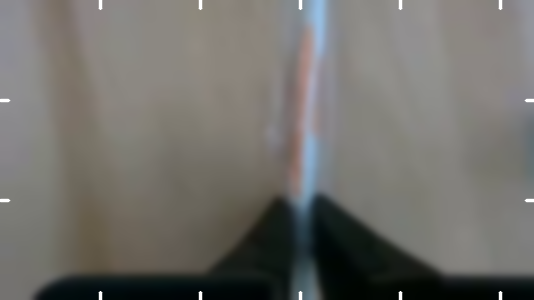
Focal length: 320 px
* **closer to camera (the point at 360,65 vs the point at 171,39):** the point at 171,39
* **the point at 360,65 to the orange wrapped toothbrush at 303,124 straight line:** 36 mm
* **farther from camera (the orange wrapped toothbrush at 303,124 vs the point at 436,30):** the point at 436,30
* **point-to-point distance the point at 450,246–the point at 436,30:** 88 mm
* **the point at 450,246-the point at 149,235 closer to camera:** the point at 149,235
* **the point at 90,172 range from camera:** 90 mm
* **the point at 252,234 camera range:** 74 mm
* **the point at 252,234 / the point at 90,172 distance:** 51 mm
